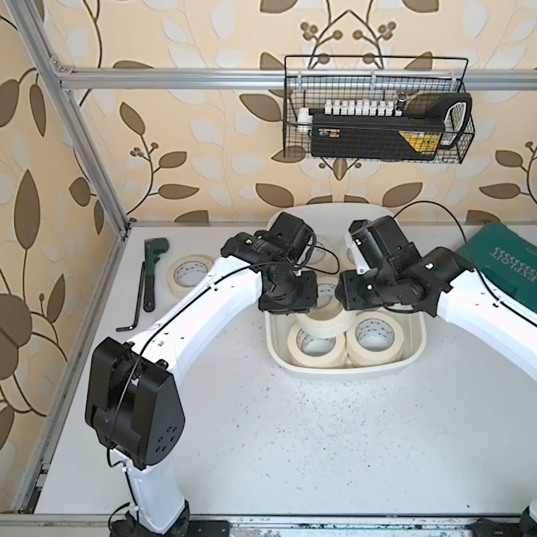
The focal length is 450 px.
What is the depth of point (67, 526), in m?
0.784
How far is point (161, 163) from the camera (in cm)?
112.3
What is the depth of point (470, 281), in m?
0.565
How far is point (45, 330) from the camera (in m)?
0.935
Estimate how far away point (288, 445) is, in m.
0.866
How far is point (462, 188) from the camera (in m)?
1.186
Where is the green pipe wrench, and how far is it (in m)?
(154, 246), 1.168 m
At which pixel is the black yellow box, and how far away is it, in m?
(421, 129), 0.855 m
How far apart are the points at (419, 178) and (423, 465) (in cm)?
67.9
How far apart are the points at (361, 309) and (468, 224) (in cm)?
66.3
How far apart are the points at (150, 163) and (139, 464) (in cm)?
81.7
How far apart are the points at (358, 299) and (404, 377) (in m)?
0.300
